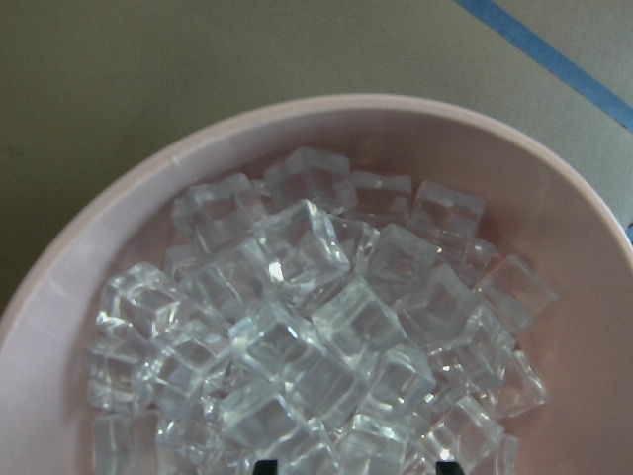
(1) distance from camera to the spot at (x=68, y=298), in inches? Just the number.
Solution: 5.0
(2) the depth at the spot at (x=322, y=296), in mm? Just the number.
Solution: 159
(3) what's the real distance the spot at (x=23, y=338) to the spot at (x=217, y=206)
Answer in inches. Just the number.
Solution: 2.6
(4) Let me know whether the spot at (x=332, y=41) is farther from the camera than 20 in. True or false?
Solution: False
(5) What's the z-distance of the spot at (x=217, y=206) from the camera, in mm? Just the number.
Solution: 154
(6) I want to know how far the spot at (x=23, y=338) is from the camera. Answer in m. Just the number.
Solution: 0.110
